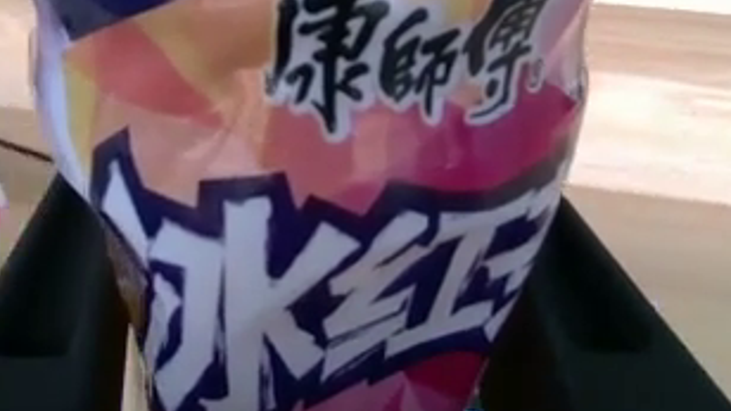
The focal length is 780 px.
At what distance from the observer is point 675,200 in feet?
1.777

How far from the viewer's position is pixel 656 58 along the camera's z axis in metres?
0.501

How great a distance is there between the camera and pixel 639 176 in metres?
0.542

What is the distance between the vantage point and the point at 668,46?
49.7 cm

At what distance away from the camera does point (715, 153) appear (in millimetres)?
529
